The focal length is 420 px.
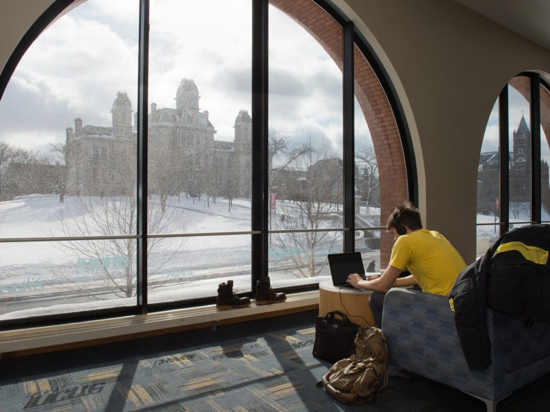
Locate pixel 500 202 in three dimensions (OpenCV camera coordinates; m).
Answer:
(3.61, -0.05, 6.57)

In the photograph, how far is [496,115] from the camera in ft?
21.5

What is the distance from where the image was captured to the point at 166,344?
342 centimetres

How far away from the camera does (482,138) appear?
227 inches

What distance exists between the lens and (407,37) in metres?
5.05

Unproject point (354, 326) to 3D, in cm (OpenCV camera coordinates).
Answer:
(55, 84, 288)

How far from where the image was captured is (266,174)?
427 cm

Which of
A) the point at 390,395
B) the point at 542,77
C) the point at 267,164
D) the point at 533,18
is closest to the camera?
the point at 390,395

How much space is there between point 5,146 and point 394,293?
2975mm

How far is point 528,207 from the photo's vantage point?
7168 mm

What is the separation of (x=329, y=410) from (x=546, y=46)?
732 centimetres

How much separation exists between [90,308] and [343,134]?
317cm

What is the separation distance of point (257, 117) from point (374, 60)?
6.07ft

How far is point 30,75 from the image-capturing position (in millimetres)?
3257

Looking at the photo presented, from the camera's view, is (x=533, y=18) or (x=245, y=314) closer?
(x=245, y=314)

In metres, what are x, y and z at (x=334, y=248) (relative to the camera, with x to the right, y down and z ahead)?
(0.67, 0.48, 4.74)

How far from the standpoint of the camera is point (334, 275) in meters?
3.28

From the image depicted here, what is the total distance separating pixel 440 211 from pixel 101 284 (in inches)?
157

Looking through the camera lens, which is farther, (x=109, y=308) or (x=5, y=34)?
(x=109, y=308)

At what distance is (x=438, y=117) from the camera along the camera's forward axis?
17.4 ft

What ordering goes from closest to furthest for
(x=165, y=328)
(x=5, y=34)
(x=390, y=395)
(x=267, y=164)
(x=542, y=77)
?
1. (x=390, y=395)
2. (x=5, y=34)
3. (x=165, y=328)
4. (x=267, y=164)
5. (x=542, y=77)

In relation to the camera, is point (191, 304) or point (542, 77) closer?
point (191, 304)

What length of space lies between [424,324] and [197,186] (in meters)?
2.43
